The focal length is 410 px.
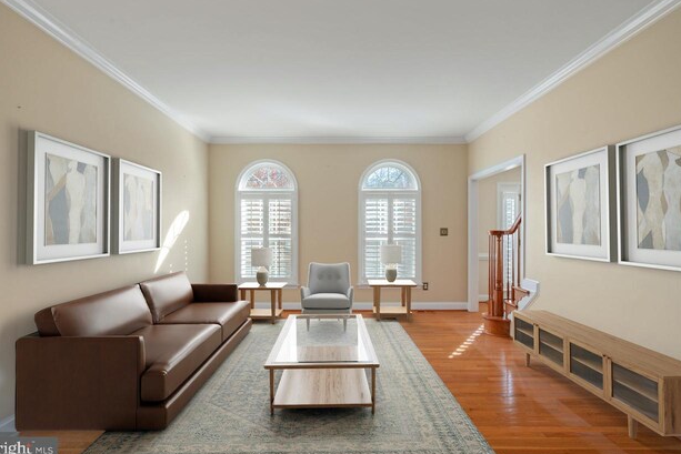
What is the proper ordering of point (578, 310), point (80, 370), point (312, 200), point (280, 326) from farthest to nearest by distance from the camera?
point (312, 200)
point (280, 326)
point (578, 310)
point (80, 370)

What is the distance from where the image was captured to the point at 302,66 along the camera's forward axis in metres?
4.03

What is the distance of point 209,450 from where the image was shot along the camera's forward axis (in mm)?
2584

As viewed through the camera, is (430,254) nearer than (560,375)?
No

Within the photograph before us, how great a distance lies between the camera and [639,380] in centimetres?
272

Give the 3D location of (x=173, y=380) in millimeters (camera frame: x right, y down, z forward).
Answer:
(-1188, 1092, 2944)

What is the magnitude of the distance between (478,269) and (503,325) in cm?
205

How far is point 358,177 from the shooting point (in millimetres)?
7206

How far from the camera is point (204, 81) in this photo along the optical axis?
14.6ft

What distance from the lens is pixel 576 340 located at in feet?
10.9

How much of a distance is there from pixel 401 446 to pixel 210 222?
18.0ft

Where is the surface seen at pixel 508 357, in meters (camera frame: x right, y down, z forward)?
(1.82, 1.43, 4.53)

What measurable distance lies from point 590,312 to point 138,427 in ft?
12.4

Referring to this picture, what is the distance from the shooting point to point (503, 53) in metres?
3.81

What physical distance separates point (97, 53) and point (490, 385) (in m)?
4.63

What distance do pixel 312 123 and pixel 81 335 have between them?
168 inches

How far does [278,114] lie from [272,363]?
3751 millimetres

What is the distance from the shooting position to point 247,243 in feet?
23.7

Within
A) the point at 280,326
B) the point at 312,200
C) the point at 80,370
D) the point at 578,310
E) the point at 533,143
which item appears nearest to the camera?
the point at 80,370

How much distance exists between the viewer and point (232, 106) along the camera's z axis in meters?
5.35

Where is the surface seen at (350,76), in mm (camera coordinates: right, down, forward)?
(103, -1574, 4305)

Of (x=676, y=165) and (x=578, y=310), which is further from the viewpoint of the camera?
(x=578, y=310)

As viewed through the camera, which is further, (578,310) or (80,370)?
(578,310)
